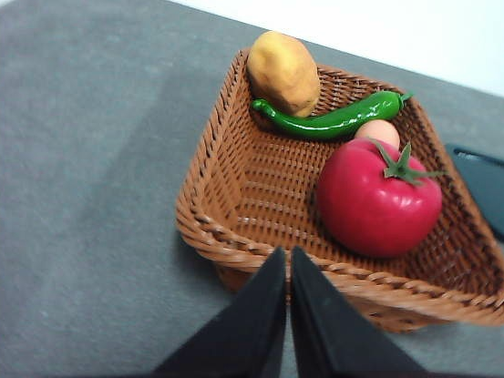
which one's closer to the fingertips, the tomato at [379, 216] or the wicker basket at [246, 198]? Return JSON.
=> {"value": "tomato"}
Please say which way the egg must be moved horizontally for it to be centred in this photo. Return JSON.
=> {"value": "left"}
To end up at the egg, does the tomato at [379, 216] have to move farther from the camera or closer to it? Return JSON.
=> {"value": "farther"}
